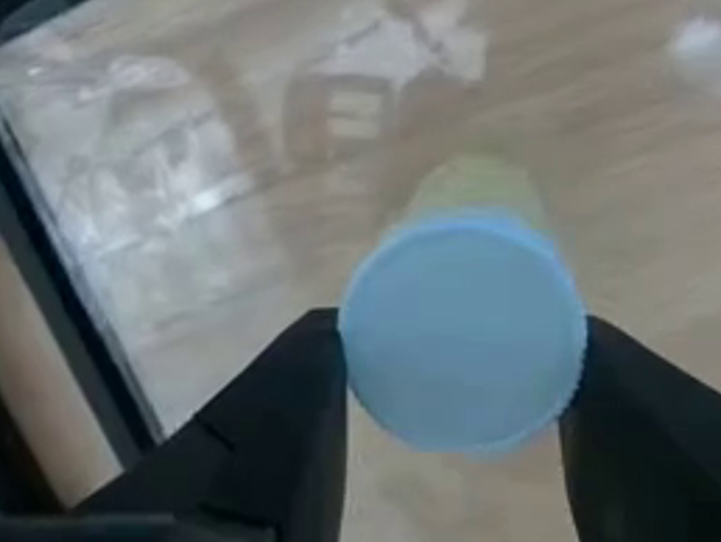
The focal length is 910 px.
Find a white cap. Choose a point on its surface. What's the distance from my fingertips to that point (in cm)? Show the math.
Where the fingertips would meet: at (465, 361), depth ≈ 11.0 cm
White cap: at (465, 311), depth ≈ 9.4 cm
Ahead = object depth − fingertip depth = 9.4 − 11.0 = -1.6 cm
Right of the fingertips ≈ -0.1 cm
Down from the fingertips ≈ -0.8 cm
Total distance = √(ahead² + right² + down²) = √((-1.6)² + (-0.1)² + (-0.8)²) = 1.8 cm
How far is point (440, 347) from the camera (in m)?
0.095
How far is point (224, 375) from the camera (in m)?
0.172
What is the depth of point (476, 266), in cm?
9.3
